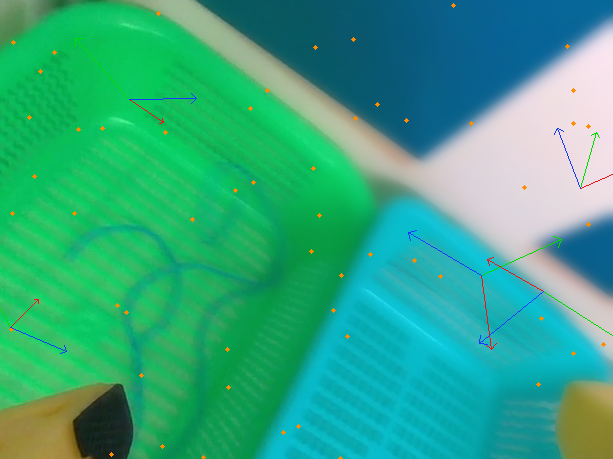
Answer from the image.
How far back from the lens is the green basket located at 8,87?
29.0 cm

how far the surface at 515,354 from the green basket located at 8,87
44.6 cm

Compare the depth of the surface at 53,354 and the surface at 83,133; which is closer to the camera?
the surface at 53,354

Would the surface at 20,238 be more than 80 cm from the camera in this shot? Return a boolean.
false

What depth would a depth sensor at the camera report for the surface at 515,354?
44.9 cm

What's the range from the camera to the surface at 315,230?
40.8 cm

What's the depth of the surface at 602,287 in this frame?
40.9 cm

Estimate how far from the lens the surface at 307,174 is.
39.0 cm

